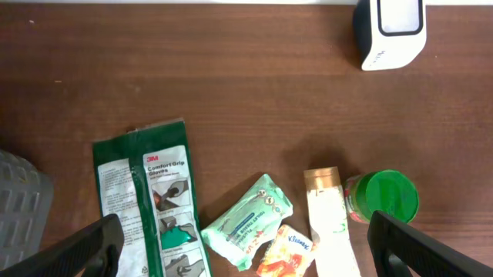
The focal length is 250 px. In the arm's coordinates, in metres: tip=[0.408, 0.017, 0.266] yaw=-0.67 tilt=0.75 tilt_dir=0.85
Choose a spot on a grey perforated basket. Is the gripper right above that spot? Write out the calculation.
Grey perforated basket: pixel (26, 187)
Going straight down, the gripper lands at: (237, 217)
Error right in the image ~ -0.255 m
Error up in the image ~ 0.032 m
Image right, in the arm's axes = (cos(yaw), sin(yaw)) = (cos(-0.67), sin(-0.67)) = (0.784, -0.621)
Image up, in the arm's axes = (-sin(yaw), cos(yaw)) = (0.621, 0.784)
Move = error right * image right + error up * image up = -0.255 * (0.784, -0.621) + 0.032 * (0.621, 0.784) = (-0.180, 0.183) m
New position = tip + move = (0.408, 0.017) + (-0.180, 0.183) = (0.228, 0.200) m
Distance to move = sqrt((-0.180)**2 + 0.183**2) = 0.257 m
Lined up (within 0.02 m)? 0.257 >= 0.02, so no
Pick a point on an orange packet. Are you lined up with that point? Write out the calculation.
Orange packet: pixel (290, 254)
Going straight down, the gripper lands at: (237, 217)
Error right in the image ~ 0.069 m
Error up in the image ~ -0.046 m
Image right, in the arm's axes = (cos(yaw), sin(yaw)) = (cos(-0.67), sin(-0.67)) = (0.784, -0.621)
Image up, in the arm's axes = (-sin(yaw), cos(yaw)) = (0.621, 0.784)
Move = error right * image right + error up * image up = 0.069 * (0.784, -0.621) + (-0.046) * (0.621, 0.784) = (0.026, -0.079) m
New position = tip + move = (0.408, 0.017) + (0.026, -0.079) = (0.434, -0.062) m
Distance to move = sqrt(0.026**2 + (-0.079)**2) = 0.083 m
Lined up (within 0.02 m)? 0.083 >= 0.02, so no
